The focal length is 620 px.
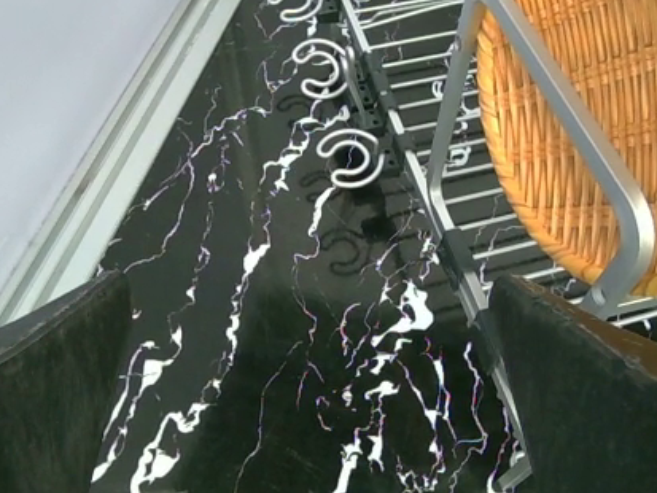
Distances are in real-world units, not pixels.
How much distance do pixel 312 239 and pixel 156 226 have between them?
0.122 m

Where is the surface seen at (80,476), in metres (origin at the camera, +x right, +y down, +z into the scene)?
(-0.047, 0.044, 0.119)

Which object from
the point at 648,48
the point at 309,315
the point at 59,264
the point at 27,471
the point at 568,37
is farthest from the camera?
the point at 59,264

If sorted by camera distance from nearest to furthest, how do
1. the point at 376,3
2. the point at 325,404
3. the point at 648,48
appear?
the point at 648,48 < the point at 325,404 < the point at 376,3

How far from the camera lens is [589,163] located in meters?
0.216

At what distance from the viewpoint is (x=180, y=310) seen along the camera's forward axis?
0.448 meters

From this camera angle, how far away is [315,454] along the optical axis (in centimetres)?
40.1

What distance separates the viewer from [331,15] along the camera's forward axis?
1.747 feet

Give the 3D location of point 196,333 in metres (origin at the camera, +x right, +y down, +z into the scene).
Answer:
(-0.093, 0.061, 0.440)

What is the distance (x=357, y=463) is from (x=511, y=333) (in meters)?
0.286

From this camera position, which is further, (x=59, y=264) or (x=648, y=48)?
(x=59, y=264)

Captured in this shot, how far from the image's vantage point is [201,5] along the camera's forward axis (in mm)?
648

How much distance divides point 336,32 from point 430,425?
35.3 cm

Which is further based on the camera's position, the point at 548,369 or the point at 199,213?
the point at 199,213

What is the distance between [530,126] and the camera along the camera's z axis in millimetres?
280

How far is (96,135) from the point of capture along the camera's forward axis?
56.7cm

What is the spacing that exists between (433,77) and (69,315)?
1.646 feet

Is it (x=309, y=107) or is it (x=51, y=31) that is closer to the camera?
(x=51, y=31)

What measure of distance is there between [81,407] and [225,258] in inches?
13.92

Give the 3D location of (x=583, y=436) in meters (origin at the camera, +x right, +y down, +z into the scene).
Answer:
(0.042, 0.031, 0.103)

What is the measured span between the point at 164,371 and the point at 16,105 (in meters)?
0.232

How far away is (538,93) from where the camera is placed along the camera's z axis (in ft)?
0.897

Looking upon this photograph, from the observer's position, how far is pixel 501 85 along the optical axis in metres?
0.295
